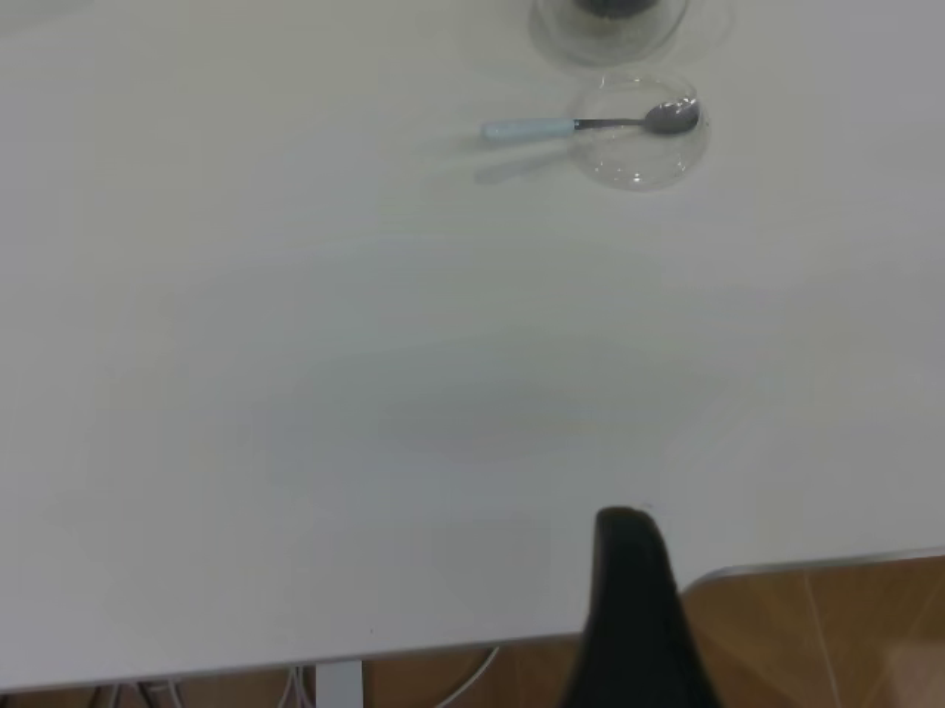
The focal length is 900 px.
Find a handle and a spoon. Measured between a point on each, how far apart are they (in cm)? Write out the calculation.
Handle: pixel (542, 129), depth ≈ 58.0 cm
Spoon: pixel (674, 117), depth ≈ 57.6 cm
Gap across the image ≈ 8.3 cm
Depth gap = 58.0 − 57.6 = 0.4 cm
Total distance = √(gap across the image² + depth gap²) = √(8.3² + 0.4²) = 8.3 cm
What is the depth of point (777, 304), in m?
0.524
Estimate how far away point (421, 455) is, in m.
0.491
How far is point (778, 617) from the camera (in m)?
1.289
